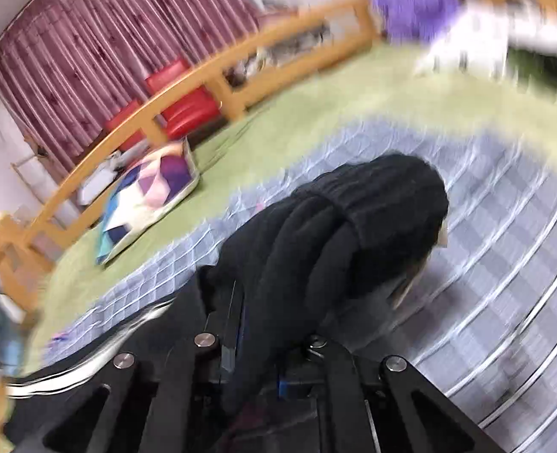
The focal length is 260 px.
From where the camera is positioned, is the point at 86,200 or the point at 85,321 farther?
the point at 86,200

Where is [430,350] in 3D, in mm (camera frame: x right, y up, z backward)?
(112, -90, -154)

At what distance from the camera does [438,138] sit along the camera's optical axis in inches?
11.53

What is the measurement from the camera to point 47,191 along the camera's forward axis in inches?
70.68

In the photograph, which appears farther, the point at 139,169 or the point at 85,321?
the point at 139,169

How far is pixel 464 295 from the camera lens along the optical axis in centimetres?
16.4

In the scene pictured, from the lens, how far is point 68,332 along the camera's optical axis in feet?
1.38

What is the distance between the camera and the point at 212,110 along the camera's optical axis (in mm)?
1511

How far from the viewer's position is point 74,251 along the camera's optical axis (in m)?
0.81

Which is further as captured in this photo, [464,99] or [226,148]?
[226,148]

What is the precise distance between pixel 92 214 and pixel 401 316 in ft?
3.51

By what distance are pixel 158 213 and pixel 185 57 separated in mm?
1783

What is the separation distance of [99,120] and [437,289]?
241.3cm

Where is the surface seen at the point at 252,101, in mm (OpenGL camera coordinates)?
(-87, 430, -837)

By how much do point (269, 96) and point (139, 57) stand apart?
1.57 m

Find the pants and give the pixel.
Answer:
[346, 225]

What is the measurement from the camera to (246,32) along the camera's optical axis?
1.76 metres

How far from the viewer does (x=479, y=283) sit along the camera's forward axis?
16.0 cm
